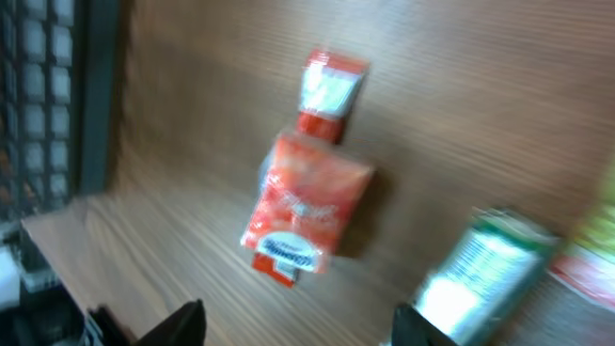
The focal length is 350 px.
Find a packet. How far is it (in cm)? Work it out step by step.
Pixel: (316, 181)
Opposite edges: (262, 191), (342, 230)
Size in pixels = sqrt((342 - 262)^2 + (230 - 191)^2) = 89 px
True size: about 5.0 cm
Depth = focal length * true size / size in pixels = 350 * 5.0 / 89 = 19.7 cm
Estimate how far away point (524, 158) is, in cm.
15.6
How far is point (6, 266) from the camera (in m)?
2.045
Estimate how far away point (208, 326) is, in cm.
31.9
